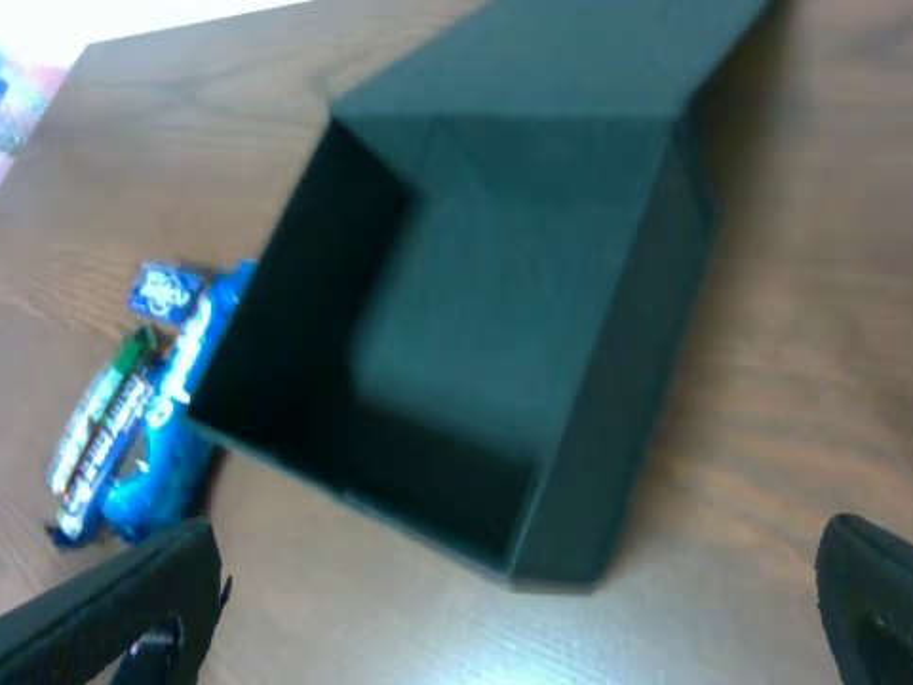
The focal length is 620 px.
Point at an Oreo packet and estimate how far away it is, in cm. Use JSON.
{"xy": [149, 472], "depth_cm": 35.4}
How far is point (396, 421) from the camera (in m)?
0.336
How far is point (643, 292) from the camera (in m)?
0.239
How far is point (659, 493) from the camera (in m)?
0.262
